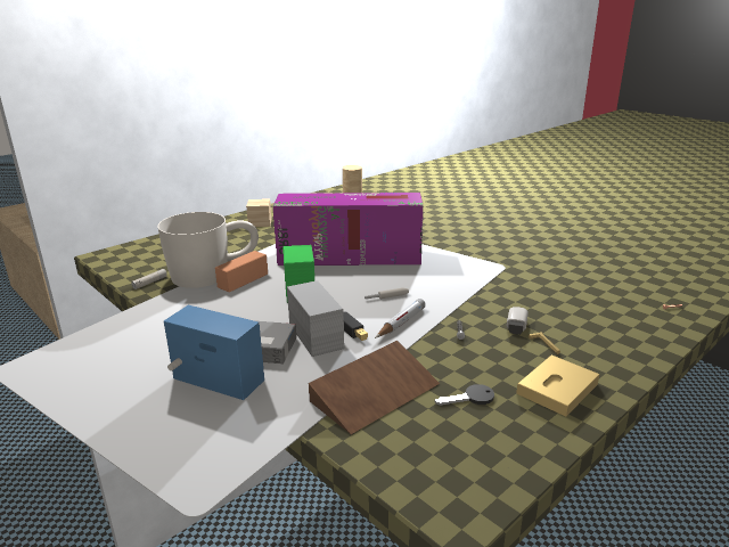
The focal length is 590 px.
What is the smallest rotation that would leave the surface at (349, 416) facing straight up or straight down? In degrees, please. 19
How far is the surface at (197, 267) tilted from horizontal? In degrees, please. 84
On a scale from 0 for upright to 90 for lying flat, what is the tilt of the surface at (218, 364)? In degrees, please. 0
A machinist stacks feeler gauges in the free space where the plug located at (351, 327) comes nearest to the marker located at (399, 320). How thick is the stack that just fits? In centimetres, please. 0.7
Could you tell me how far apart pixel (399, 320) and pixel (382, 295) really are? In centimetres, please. 6.7
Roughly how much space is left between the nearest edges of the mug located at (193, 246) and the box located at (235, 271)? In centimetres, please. 0.8
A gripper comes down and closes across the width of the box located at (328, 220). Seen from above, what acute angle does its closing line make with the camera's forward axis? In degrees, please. 1
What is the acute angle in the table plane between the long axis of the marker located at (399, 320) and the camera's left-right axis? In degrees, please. 54
